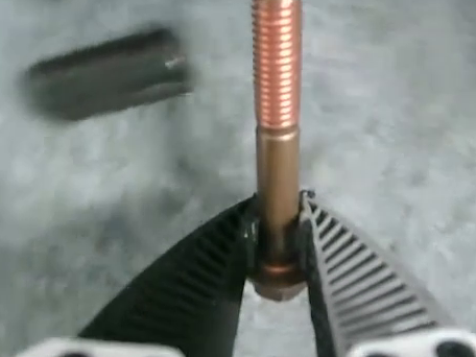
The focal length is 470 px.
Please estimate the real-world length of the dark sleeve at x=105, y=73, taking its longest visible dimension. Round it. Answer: 4 cm
